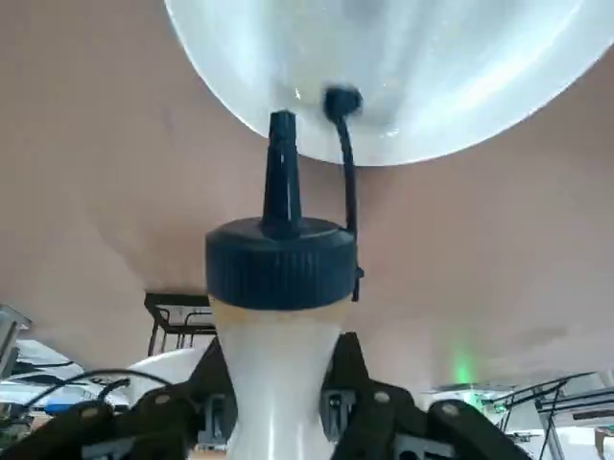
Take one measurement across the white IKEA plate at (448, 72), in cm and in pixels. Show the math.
Actual size: about 16.8 cm
Edge pixels: (206, 82), (571, 82)
Size in the image = 571 - 206 = 365 px
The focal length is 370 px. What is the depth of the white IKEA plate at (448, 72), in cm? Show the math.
Distance = focal length * actual size / size in the image = 370 * 16.8 / 365 = 17.0 cm
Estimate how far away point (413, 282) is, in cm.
42.2
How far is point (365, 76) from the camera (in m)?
0.188
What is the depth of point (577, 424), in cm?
170.7
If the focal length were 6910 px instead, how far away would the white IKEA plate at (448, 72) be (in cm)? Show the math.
Distance = focal length * actual size / size in the image = 6910 * 16.8 / 365 = 318.0 cm
